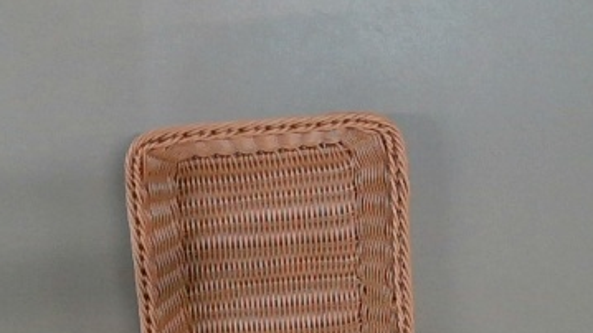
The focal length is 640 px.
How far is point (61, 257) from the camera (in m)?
0.619
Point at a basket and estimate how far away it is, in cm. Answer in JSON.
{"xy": [270, 223], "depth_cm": 61.2}
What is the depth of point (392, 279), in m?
0.573
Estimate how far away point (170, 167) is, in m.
0.601
